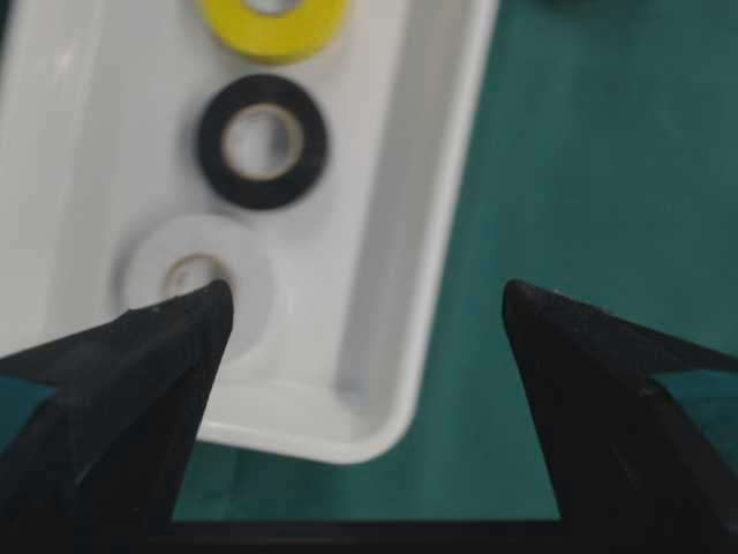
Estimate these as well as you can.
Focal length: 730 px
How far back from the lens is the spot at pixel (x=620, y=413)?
~10.5 centimeters.
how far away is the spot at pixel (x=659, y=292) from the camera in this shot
~37.4 centimeters.
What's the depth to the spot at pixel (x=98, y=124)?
~38.3 centimeters.
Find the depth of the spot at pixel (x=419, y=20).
~37.7 centimeters.
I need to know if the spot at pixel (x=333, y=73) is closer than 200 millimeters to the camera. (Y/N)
N.
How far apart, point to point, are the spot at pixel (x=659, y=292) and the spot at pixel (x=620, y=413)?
~29.3 centimeters.
